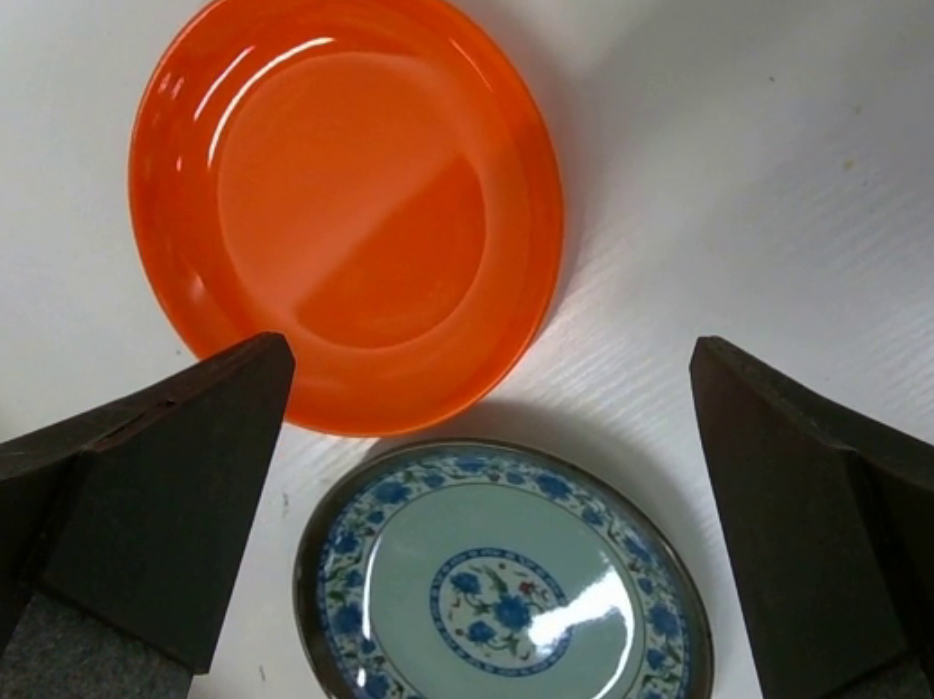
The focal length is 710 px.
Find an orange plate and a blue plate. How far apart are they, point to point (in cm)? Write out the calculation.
Orange plate: pixel (347, 188), depth ≈ 23.2 cm
Blue plate: pixel (500, 593), depth ≈ 25.4 cm
Gap across the image ≈ 15.2 cm
Depth gap = 25.4 − 23.2 = 2.2 cm
Total distance = √(gap across the image² + depth gap²) = √(15.2² + 2.2²) = 15.4 cm
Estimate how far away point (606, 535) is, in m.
0.236
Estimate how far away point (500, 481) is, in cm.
24.3
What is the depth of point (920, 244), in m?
0.199
